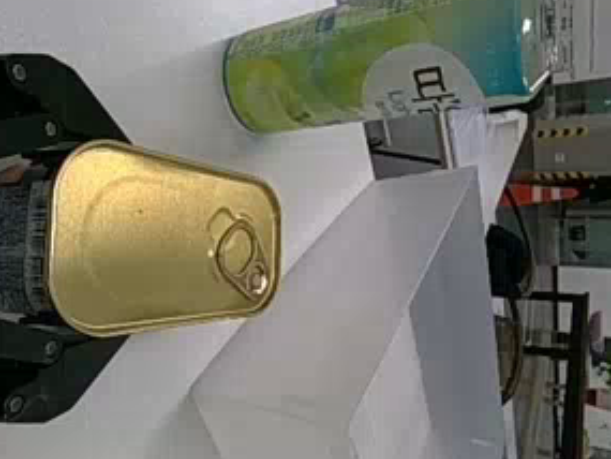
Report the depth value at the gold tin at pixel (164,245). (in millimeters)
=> 149
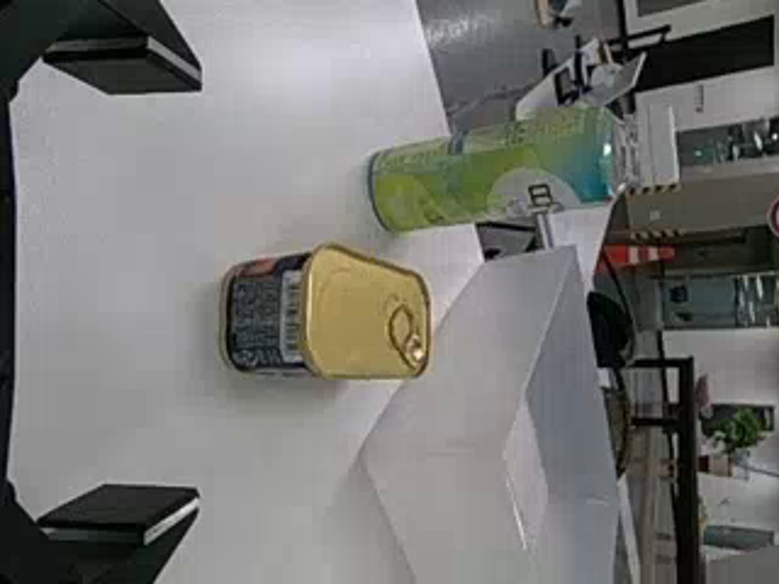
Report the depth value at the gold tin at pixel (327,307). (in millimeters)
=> 215
